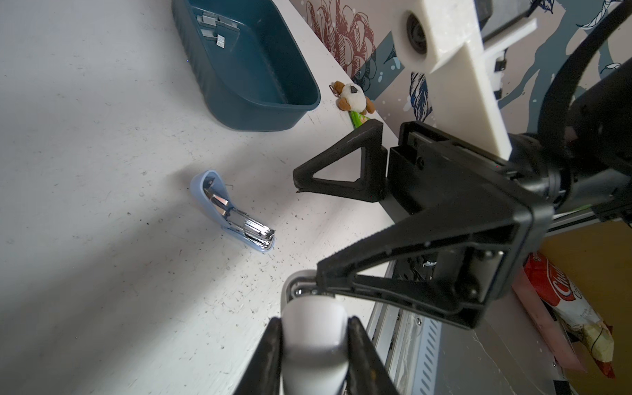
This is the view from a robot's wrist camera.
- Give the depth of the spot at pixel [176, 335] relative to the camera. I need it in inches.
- 7.5 inches
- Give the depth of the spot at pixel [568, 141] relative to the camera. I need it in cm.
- 13.8 centimetres
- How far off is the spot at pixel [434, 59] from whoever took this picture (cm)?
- 10.3 centimetres
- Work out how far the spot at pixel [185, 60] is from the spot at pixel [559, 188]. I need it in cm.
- 40.2 centimetres
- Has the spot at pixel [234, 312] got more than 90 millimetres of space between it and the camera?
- yes
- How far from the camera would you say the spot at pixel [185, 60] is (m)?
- 0.313 metres
